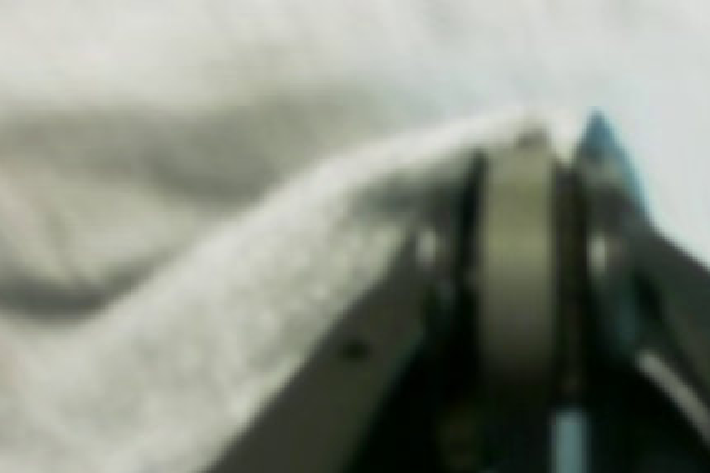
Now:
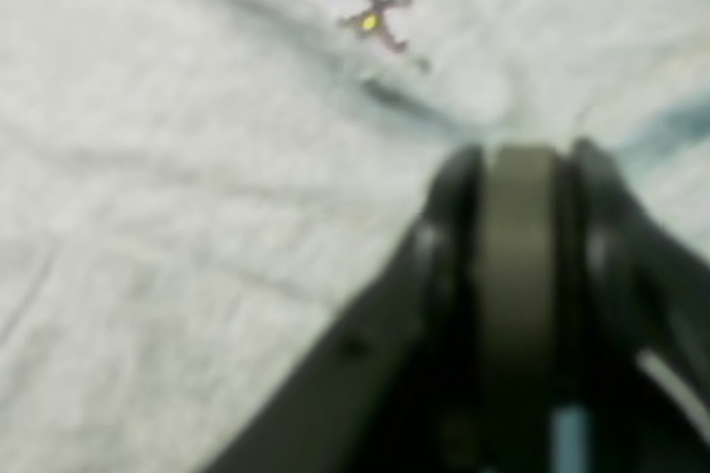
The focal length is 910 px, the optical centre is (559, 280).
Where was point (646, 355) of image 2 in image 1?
on the gripper
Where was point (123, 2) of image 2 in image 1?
out of view
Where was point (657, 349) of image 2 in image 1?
on the gripper
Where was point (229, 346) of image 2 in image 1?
out of view
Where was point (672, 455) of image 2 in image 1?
on the gripper
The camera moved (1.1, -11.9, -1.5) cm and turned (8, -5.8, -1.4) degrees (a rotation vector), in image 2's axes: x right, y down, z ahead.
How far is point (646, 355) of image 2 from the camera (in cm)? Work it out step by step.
Same point in image 1: it moves with the camera, so can't triangulate
Depth by eye ≈ 8.8 cm
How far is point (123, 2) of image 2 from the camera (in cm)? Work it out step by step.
Same point in image 1: out of view, so can't triangulate
Depth by eye ≈ 33.6 cm
